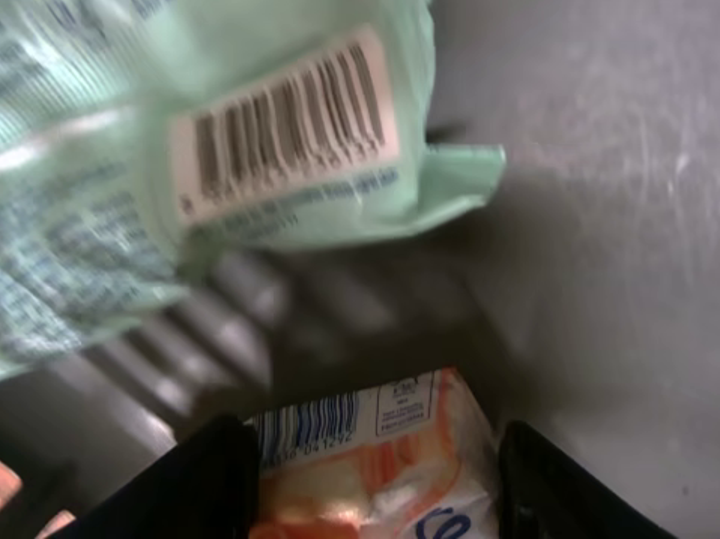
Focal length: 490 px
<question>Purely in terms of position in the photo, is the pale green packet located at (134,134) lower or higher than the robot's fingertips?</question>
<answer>higher</answer>
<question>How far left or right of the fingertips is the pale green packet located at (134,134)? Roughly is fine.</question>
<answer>3 cm left</answer>
